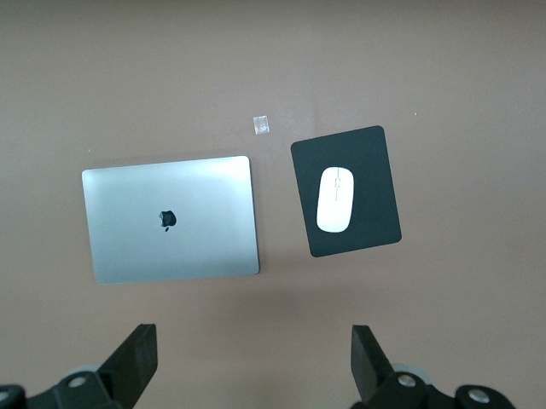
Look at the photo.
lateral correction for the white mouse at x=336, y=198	0.116m to the right
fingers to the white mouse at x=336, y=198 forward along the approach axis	0.422m
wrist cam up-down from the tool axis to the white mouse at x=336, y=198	0.042m up
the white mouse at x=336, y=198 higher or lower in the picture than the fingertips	higher
